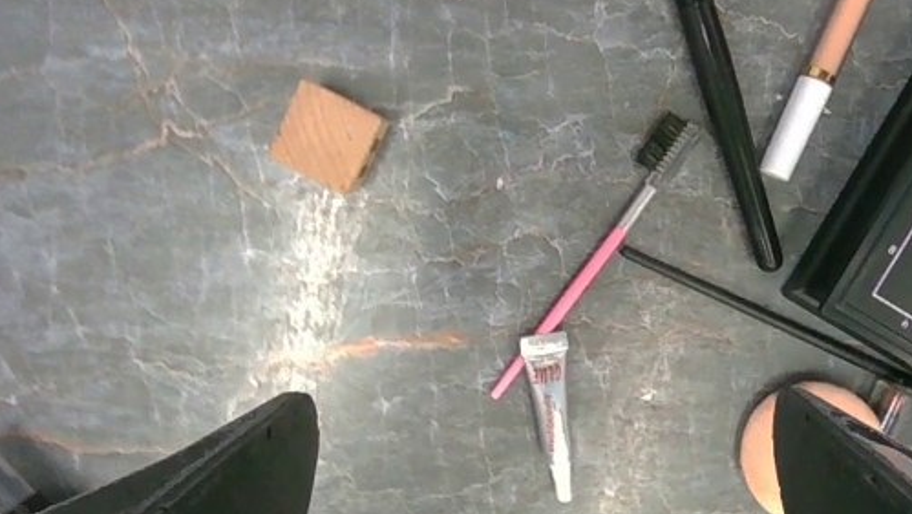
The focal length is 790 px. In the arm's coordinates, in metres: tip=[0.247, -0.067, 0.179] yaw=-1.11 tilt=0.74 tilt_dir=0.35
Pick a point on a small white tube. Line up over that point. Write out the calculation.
Small white tube: pixel (810, 94)
Where the gripper would land: (500, 296)
Error right in the image: about 0.118 m
Error up in the image: about 0.079 m
Image right, in the arm's axes = (cos(yaw), sin(yaw)) = (cos(-1.11), sin(-1.11)) = (0.445, -0.896)
Image up, in the arm's axes = (-sin(yaw), cos(yaw)) = (0.896, 0.445)
Move = error right * image right + error up * image up = 0.118 * (0.445, -0.896) + 0.079 * (0.896, 0.445) = (0.123, -0.071) m
Target = tip + move = (0.247, -0.067) + (0.123, -0.071) = (0.370, -0.138) m
Distance to move = sqrt(0.123^2 + (-0.071)^2) = 0.142 m
Lined up before the move (within 0.02 m)? 0.142 >= 0.02, so no
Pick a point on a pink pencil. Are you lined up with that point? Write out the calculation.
Pink pencil: pixel (671, 139)
Where the gripper would land: (500, 296)
Error right in the image: about 0.066 m
Error up in the image: about 0.062 m
Image right, in the arm's axes = (cos(yaw), sin(yaw)) = (cos(-1.11), sin(-1.11)) = (0.445, -0.896)
Image up, in the arm's axes = (-sin(yaw), cos(yaw)) = (0.896, 0.445)
Move = error right * image right + error up * image up = 0.066 * (0.445, -0.896) + 0.062 * (0.896, 0.445) = (0.085, -0.032) m
Target = tip + move = (0.247, -0.067) + (0.085, -0.032) = (0.332, -0.099) m
Distance to move = sqrt(0.085^2 + (-0.032)^2) = 0.091 m
Lined up (within 0.02 m)? 0.091 >= 0.02, so no
